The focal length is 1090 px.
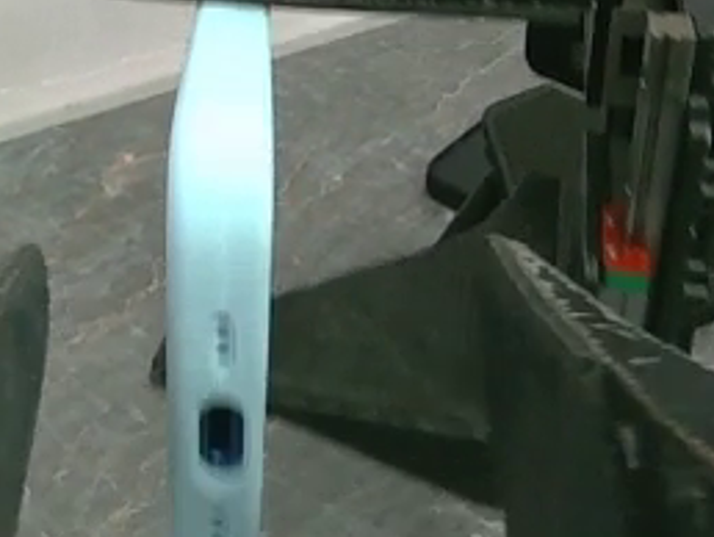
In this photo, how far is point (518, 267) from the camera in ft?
0.455

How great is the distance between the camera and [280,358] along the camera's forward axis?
0.707ft

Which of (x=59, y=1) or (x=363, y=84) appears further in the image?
(x=363, y=84)

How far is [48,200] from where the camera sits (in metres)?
0.506

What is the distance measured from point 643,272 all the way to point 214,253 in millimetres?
87

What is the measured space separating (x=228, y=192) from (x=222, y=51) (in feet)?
0.106

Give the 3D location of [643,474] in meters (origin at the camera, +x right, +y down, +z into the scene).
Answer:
(0.023, 0.017, 0.094)

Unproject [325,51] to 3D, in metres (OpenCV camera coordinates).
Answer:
(-0.019, -0.129, 0.633)

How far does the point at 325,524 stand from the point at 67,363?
0.399 feet

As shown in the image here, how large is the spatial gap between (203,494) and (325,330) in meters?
0.093

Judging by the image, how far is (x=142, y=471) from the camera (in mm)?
400

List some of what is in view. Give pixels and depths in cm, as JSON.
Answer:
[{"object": "phone", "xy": [222, 300], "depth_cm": 12.4}]

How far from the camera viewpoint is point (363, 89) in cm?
60.9

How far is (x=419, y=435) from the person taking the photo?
0.207 m

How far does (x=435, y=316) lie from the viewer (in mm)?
227

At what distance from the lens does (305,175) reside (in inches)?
21.33

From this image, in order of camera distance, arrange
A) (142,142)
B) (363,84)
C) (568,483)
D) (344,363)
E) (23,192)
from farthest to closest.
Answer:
1. (363,84)
2. (142,142)
3. (23,192)
4. (344,363)
5. (568,483)

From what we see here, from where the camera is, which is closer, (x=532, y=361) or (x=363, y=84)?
(x=532, y=361)
